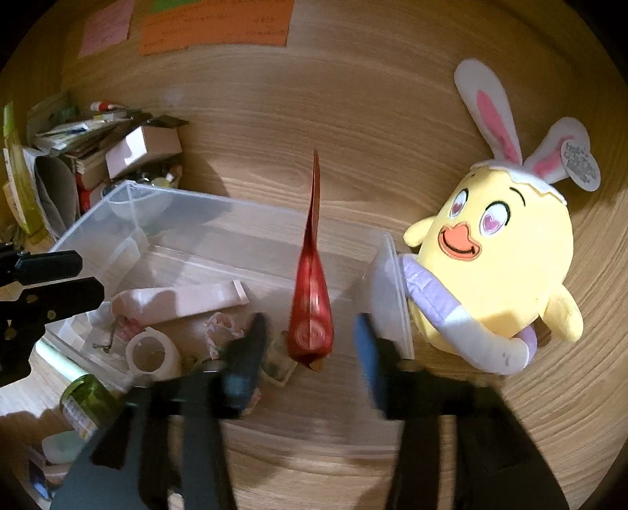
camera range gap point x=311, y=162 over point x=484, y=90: 11.5 cm.
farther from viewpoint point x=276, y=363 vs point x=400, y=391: Point x=276, y=363.
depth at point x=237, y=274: 22.8 cm.
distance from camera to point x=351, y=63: 17.2 cm.
